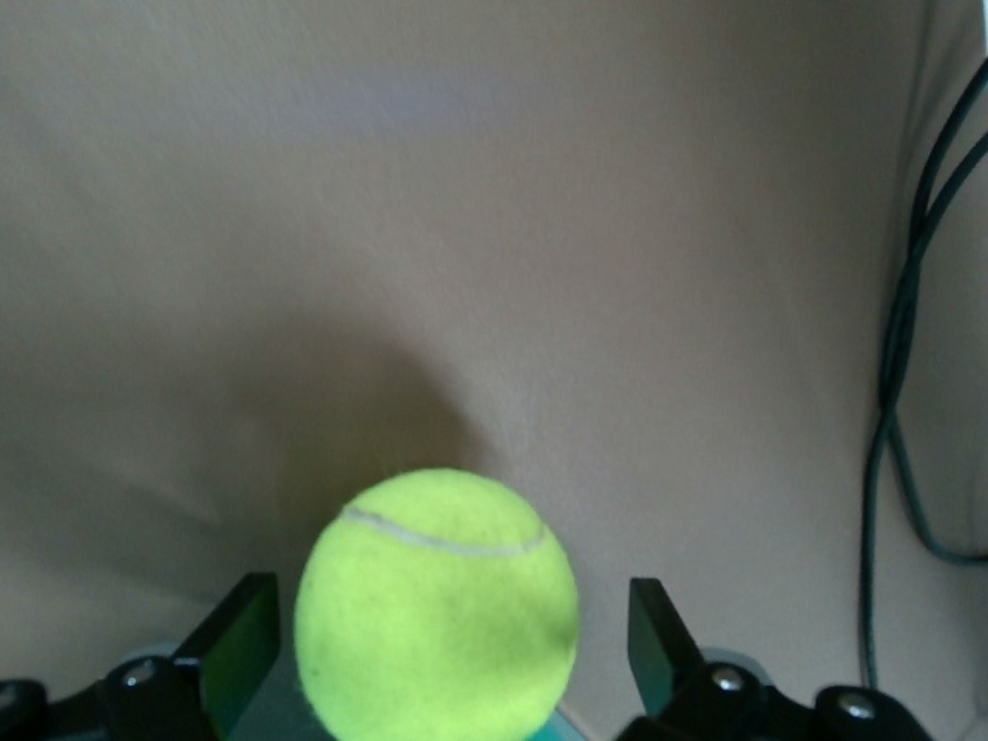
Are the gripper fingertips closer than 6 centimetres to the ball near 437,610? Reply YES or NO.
YES
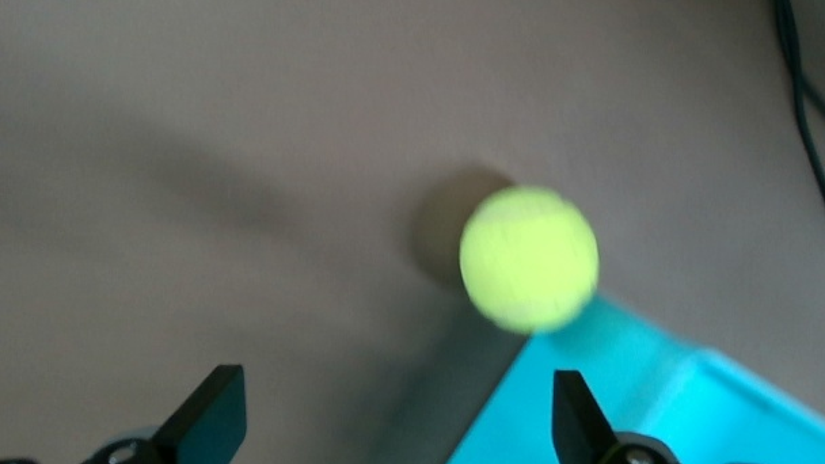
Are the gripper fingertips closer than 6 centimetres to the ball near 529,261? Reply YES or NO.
NO
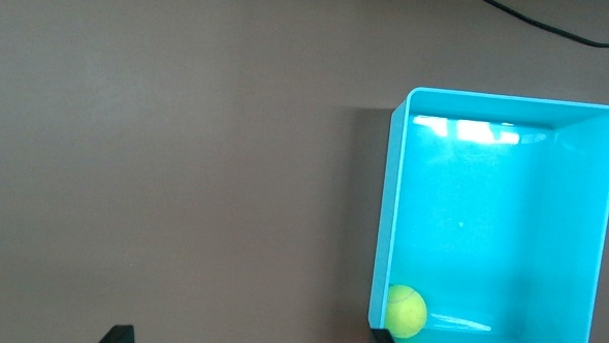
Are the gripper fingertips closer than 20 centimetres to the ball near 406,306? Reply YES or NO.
NO
